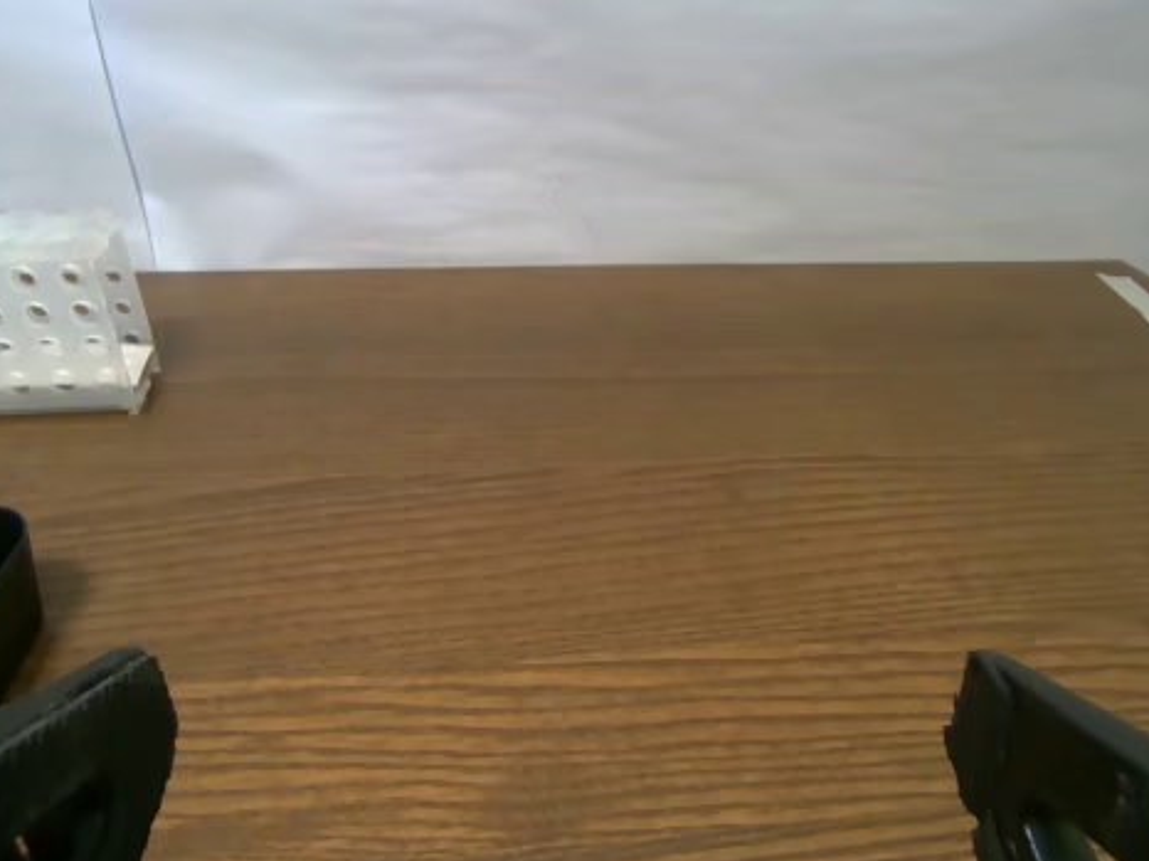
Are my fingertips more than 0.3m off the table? no
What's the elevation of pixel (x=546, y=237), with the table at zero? about 0.022m
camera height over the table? about 0.243m
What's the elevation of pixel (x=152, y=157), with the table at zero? about 0.082m
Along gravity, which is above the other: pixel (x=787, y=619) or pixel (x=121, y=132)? pixel (x=121, y=132)
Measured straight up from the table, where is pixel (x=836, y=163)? about 0.079m
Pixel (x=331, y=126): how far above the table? about 0.102m
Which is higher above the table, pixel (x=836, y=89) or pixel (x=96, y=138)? pixel (x=836, y=89)
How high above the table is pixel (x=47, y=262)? about 0.086m
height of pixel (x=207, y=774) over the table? about 0.000m
